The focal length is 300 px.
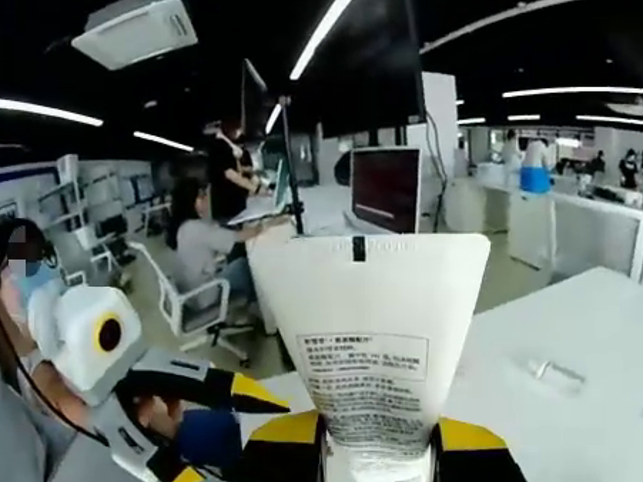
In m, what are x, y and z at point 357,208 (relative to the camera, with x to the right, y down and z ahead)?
(0.110, -0.101, 0.937)

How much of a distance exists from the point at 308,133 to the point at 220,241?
3.79 m

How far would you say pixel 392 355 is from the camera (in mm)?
74

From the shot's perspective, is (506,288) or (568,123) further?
(568,123)

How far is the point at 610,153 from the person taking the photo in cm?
322.7

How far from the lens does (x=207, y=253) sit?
1.62 meters

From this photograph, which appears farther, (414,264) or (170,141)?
(170,141)

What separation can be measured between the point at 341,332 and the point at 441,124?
16.426ft

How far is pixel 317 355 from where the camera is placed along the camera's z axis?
8.2 cm

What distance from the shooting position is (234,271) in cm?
179.9

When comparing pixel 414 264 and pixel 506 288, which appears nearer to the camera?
pixel 414 264

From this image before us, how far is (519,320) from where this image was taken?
21.31 inches

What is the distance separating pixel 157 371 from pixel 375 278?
0.657 ft

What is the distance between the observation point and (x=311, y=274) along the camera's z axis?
0.239 ft

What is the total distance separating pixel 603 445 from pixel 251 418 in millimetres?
541

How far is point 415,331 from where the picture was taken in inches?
2.73

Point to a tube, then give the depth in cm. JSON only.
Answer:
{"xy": [371, 341], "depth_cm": 7.4}

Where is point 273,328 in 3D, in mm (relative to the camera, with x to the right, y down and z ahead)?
(-339, 580, 1964)
